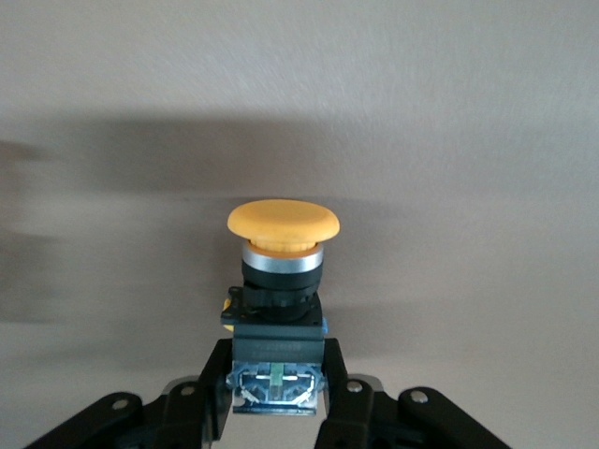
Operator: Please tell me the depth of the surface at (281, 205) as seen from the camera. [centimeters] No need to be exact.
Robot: ~15 centimeters.
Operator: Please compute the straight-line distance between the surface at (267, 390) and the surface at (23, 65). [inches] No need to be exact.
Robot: ~6 inches.
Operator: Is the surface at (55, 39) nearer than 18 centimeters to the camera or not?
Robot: Yes.
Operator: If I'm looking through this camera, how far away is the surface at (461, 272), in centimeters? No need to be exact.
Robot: ~18 centimeters.
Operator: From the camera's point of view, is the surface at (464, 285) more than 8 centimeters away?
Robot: Yes.
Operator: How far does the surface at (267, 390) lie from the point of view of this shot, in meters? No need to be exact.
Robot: ~0.14 meters.
